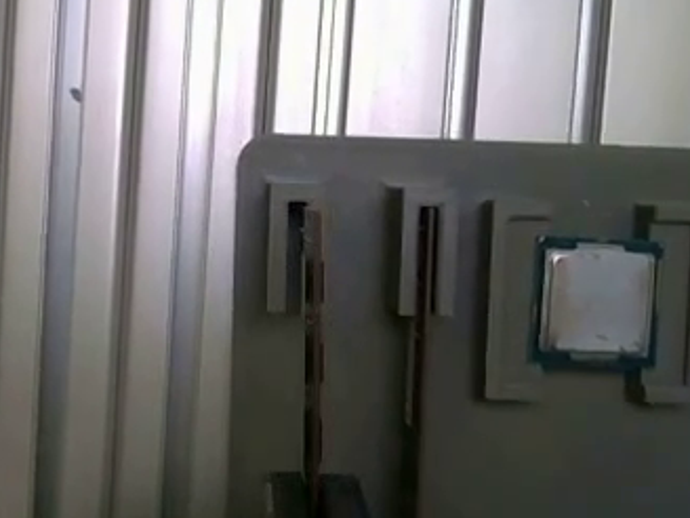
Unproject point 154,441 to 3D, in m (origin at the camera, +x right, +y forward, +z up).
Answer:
(-0.058, 0.250, -0.055)

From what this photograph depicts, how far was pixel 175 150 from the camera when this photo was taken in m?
0.24

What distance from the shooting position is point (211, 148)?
24.6 centimetres

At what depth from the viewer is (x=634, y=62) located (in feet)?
0.85

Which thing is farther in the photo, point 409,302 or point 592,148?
point 592,148

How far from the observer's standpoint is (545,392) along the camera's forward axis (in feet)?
0.84

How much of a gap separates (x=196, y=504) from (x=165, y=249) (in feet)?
0.26

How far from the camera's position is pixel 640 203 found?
0.835 ft

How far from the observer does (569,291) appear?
0.24 meters

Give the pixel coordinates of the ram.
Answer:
[314,340]

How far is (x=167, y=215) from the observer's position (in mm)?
245

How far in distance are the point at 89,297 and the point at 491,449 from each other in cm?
12.9

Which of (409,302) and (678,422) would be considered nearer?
(409,302)

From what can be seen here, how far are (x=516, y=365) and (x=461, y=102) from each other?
0.08 m

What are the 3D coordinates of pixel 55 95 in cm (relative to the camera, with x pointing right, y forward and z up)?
(-8.6, 23.9, 4.9)

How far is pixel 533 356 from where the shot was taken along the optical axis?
246mm

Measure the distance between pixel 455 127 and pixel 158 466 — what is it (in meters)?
0.14
